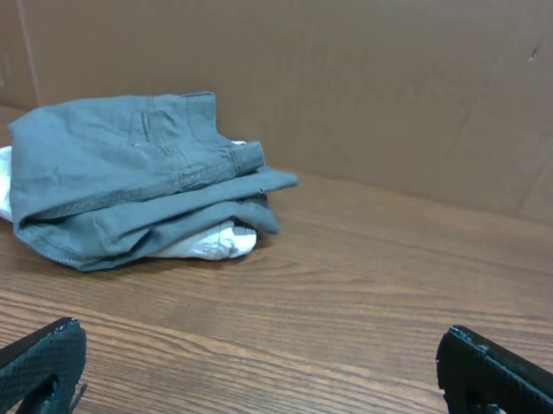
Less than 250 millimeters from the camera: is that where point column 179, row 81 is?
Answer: No.
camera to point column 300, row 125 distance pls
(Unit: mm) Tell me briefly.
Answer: From the viewpoint of this photo, point column 300, row 125 is 585 millimeters away.
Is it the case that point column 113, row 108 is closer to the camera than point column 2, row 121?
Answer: Yes.
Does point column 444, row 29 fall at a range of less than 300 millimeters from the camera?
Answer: No.
